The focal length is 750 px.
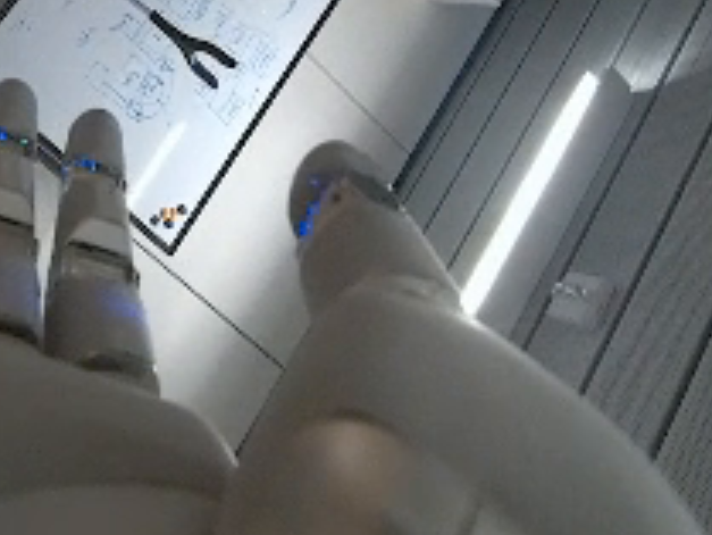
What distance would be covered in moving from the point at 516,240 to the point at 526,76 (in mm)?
690

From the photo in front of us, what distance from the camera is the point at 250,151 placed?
2355 millimetres

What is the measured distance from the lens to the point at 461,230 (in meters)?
2.34

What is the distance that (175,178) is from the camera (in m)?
2.08

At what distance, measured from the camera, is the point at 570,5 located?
2524 mm

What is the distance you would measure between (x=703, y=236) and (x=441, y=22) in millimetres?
1113

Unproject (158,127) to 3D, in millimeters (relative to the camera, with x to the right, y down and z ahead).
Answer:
(-545, -356, 2023)

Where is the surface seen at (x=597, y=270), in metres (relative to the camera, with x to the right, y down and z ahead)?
(0.522, -0.008, 1.967)

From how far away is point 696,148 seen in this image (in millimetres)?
1946

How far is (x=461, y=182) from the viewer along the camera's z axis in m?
2.45

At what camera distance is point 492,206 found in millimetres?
2301

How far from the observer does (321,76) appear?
95.25 inches

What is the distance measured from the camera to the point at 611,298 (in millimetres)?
1898

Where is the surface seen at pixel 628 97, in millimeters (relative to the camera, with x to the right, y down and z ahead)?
(660, -415, 2142)

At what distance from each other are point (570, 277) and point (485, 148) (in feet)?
1.96
